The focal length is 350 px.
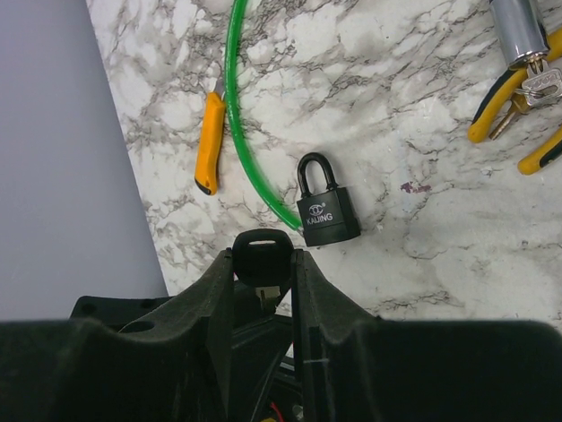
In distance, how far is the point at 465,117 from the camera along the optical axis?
247 mm

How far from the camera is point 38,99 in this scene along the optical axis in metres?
0.597

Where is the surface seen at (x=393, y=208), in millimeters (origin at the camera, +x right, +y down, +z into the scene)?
(98, -2, 304)

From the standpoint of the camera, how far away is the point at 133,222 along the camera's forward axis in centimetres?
69.2

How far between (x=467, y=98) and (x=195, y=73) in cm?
32.7

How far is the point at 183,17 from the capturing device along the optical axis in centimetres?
43.5

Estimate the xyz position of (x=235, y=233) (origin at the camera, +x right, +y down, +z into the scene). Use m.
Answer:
(-0.062, 0.030, 0.475)

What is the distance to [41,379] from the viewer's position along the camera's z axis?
0.104 ft

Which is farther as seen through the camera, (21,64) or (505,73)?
(21,64)

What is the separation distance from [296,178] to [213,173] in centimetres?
13.1

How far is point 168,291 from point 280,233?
599 millimetres

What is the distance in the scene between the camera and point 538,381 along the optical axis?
0.103 ft

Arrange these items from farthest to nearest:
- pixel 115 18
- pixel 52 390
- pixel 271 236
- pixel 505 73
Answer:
pixel 115 18
pixel 505 73
pixel 271 236
pixel 52 390

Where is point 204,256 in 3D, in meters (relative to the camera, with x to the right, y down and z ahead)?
(-0.118, 0.071, 0.546)

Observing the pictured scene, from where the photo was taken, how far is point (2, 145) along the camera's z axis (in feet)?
1.837

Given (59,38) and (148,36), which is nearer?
(148,36)

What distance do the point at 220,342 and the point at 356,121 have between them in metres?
0.256

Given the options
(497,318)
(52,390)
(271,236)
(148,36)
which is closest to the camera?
(52,390)

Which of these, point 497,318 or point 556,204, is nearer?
point 556,204

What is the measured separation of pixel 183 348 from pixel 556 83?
231mm

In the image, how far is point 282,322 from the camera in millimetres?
162

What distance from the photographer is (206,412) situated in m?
0.077

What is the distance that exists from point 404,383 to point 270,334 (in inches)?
5.23
